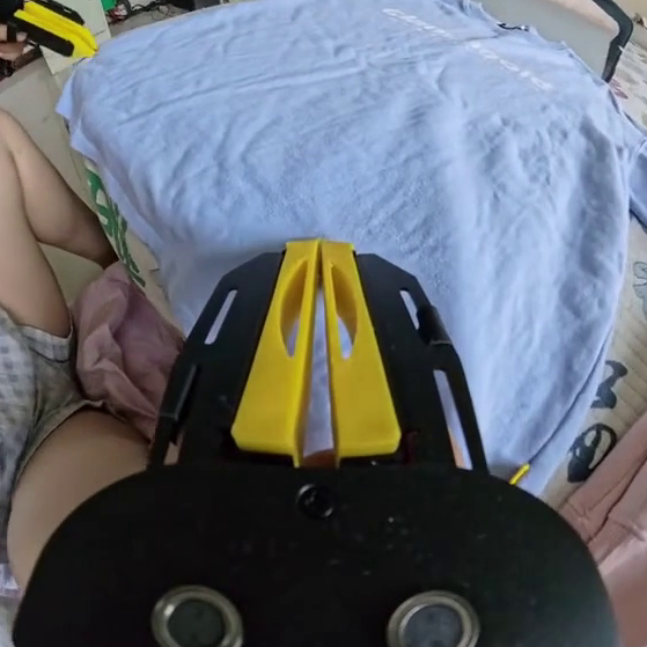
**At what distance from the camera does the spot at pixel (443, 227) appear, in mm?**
It's 199 mm away.

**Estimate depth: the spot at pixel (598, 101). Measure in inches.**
Roughly 10.9 in.

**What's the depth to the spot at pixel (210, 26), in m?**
Around 0.305 m.

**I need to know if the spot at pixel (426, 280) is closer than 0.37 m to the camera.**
Yep.

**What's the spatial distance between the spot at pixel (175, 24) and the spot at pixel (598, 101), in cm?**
Estimated: 61.5 cm.

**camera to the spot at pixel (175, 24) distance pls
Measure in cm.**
Depth: 30.4 cm.

